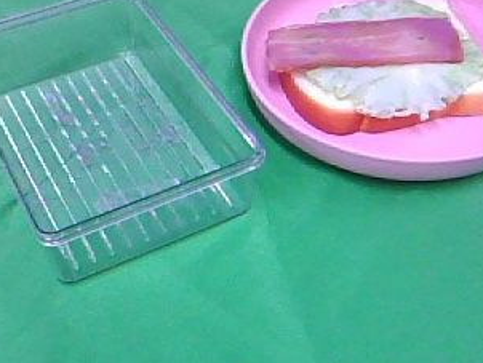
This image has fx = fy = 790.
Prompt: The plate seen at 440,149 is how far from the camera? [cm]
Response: 49.3 cm

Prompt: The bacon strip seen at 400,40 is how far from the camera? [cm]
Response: 51.8 cm

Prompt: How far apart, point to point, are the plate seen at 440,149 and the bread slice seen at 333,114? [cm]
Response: 7.0 cm

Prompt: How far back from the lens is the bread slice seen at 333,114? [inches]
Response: 19.6 in

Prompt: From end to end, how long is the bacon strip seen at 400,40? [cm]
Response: 12.7 cm

